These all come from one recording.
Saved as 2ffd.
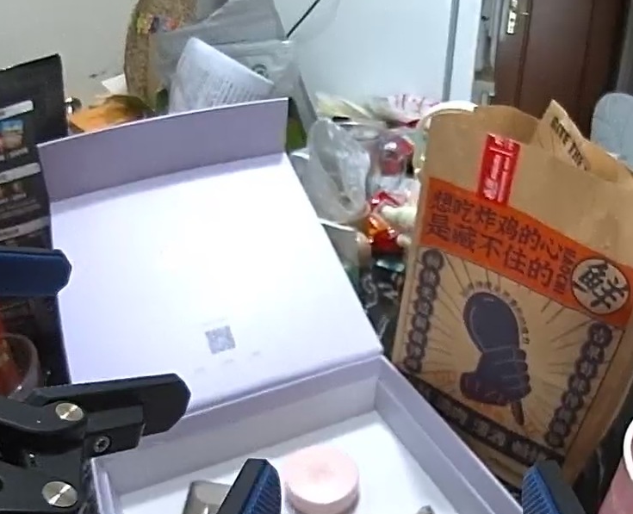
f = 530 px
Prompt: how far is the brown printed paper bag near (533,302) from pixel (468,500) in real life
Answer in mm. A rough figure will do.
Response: Roughly 133 mm

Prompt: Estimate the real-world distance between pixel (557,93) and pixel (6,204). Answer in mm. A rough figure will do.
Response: Roughly 3766 mm

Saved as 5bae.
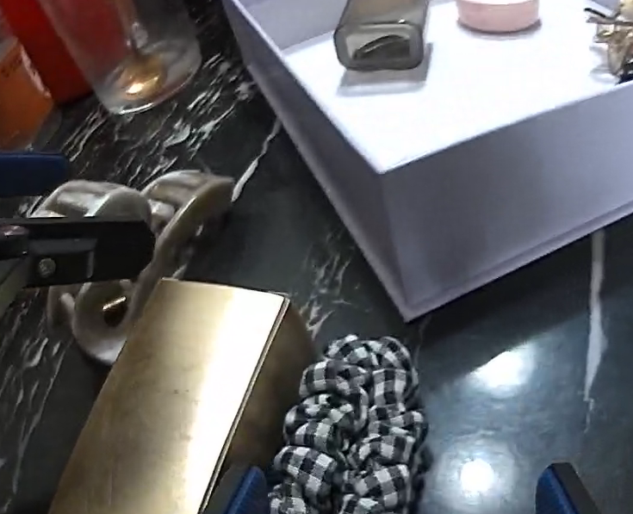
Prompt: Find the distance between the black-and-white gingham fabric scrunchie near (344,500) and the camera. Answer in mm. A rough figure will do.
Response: Roughly 113 mm

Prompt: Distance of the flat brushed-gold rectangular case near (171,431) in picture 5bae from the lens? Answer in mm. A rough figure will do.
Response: Roughly 119 mm

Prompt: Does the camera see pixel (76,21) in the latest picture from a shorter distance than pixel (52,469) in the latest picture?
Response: No

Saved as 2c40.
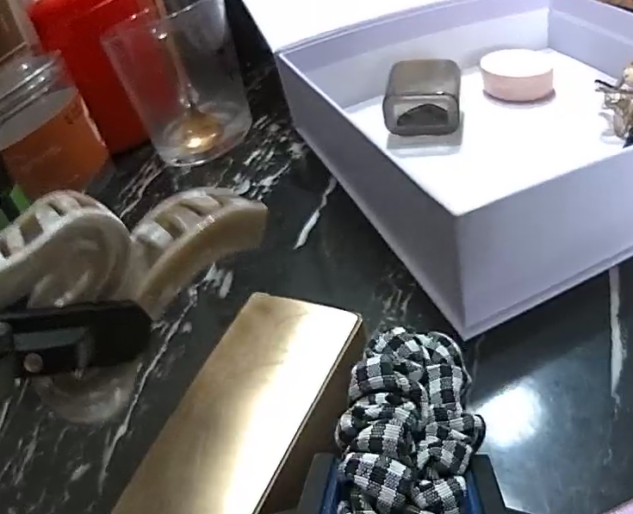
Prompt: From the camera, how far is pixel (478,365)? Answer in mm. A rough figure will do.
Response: Roughly 186 mm

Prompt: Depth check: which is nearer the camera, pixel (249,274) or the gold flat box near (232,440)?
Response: The gold flat box near (232,440)

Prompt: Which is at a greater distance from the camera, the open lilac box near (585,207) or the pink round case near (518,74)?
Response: The pink round case

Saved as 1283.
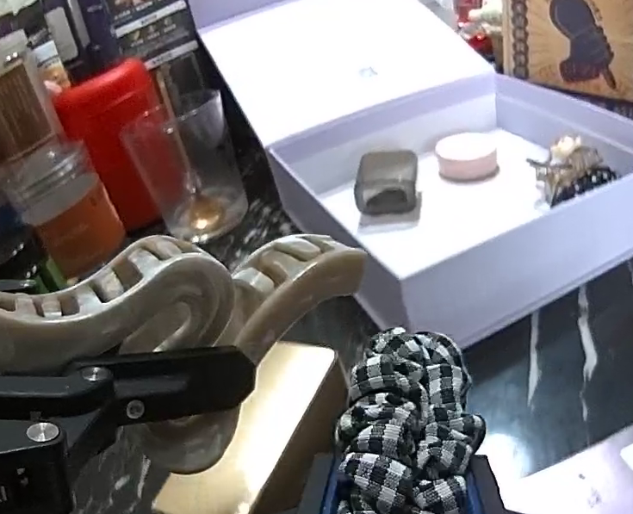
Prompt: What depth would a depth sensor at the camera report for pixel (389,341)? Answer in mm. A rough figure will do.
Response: Roughly 126 mm

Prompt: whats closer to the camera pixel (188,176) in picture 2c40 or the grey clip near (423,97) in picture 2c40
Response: The grey clip near (423,97) in picture 2c40

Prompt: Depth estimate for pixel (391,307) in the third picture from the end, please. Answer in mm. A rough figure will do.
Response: Roughly 170 mm

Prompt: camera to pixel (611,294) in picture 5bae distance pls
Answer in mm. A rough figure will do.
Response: Roughly 151 mm

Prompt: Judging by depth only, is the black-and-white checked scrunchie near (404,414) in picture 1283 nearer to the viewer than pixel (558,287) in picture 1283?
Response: Yes

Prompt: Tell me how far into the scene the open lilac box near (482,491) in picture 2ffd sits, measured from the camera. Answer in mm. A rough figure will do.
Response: Roughly 287 mm

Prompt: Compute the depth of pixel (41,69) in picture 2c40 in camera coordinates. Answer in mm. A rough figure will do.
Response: Roughly 322 mm

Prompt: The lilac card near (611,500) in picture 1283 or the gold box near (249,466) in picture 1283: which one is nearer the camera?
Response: The lilac card

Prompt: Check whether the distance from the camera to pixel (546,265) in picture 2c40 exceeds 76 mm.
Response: Yes

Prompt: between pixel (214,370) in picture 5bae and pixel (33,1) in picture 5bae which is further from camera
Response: Pixel (33,1) in picture 5bae

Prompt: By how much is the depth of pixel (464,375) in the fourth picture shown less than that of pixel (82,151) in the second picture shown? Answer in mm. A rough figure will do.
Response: 192 mm

